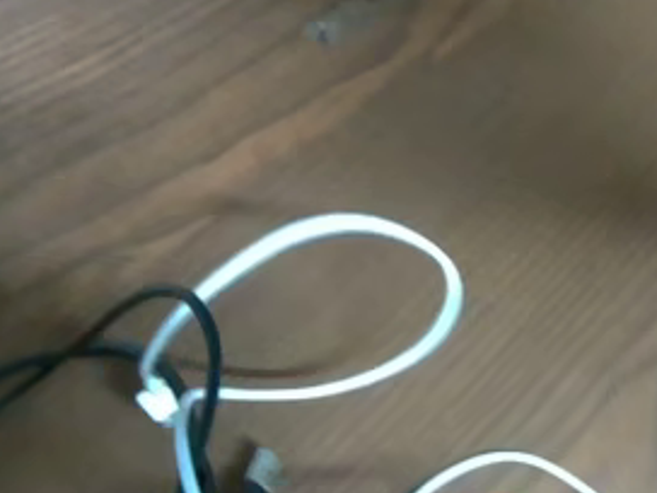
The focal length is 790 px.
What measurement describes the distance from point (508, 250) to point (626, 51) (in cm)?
15.4

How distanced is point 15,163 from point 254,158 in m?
0.09

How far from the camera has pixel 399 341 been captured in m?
0.32

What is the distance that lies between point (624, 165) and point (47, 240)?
0.862 ft

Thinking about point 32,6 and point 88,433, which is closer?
point 88,433

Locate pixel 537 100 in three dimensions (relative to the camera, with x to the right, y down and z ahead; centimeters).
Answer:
(10.5, -7.3, 38.8)

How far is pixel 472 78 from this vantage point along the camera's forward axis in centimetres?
38.6

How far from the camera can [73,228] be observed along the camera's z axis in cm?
31.4

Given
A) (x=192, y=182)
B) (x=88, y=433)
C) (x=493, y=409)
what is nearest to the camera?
(x=88, y=433)

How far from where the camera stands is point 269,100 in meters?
0.36

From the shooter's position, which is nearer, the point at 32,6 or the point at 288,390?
the point at 288,390

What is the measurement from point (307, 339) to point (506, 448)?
0.293 feet

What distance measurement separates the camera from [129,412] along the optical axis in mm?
285

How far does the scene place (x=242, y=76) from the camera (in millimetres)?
361

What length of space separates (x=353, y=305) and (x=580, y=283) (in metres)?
0.11

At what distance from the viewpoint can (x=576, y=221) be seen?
0.36 metres

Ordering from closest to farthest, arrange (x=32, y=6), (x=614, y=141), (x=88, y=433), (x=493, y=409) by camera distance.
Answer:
(x=88, y=433)
(x=493, y=409)
(x=32, y=6)
(x=614, y=141)

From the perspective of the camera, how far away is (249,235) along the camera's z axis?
325 mm

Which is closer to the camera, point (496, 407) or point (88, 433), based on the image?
point (88, 433)

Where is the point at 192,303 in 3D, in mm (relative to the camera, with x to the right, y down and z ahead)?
(-50, 22, 308)

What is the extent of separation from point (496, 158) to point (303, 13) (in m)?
0.11

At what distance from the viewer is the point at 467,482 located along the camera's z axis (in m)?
0.29

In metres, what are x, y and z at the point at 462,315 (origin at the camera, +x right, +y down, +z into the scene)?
(0.057, 0.029, 0.325)
